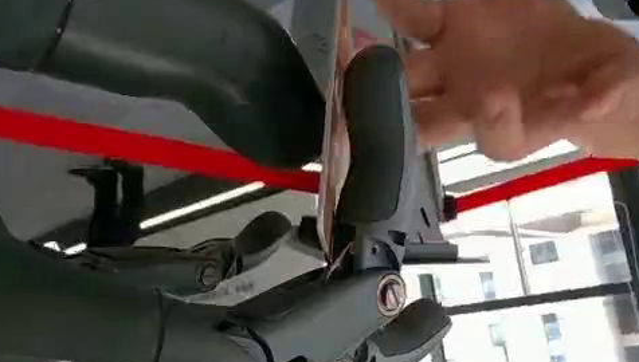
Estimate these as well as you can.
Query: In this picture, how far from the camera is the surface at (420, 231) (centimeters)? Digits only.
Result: 124.1
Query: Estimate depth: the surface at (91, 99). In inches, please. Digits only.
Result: 106.8
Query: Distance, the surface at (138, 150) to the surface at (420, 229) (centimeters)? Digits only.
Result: 61.2
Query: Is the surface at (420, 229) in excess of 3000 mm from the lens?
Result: No
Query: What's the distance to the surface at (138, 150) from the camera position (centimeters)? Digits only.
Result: 94.0
